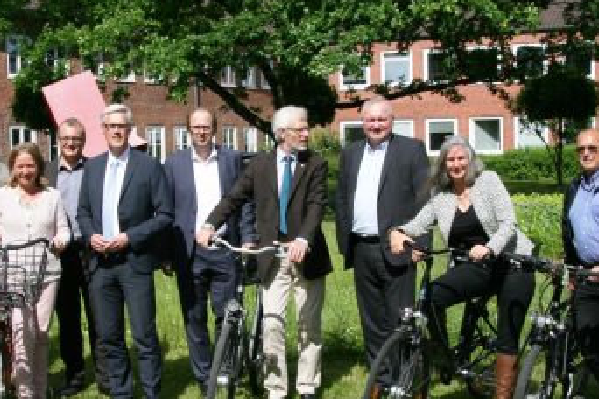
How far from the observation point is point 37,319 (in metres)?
7.96

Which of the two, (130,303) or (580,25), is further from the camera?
(580,25)

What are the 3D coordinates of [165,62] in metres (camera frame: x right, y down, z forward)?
(-2.60, -2.67, 23.11)

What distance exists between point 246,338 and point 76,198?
1.82 metres

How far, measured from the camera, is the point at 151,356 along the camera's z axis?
7803mm

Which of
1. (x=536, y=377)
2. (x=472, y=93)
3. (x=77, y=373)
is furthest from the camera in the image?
(x=472, y=93)

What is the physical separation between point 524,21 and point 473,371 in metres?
16.8

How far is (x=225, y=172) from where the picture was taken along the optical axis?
8.38 metres

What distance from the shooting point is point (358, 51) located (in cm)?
2318

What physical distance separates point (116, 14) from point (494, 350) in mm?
17571

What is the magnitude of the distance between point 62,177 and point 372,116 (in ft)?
7.91

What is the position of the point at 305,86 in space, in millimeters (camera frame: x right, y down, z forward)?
(135, -2517, 26594)

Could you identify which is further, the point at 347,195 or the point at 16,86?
the point at 16,86

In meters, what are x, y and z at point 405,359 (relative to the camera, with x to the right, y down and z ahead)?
(0.63, 0.95, 7.06)

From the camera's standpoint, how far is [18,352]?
25.5ft

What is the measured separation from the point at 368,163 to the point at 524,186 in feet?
106

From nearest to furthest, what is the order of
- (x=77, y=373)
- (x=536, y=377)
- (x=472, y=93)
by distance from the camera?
(x=536, y=377)
(x=77, y=373)
(x=472, y=93)

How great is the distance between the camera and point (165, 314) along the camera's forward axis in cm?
1149

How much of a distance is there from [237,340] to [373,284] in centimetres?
111

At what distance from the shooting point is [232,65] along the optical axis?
81.0 ft

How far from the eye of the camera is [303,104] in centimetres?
2709

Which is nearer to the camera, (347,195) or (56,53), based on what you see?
(347,195)

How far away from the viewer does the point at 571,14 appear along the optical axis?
27661 millimetres
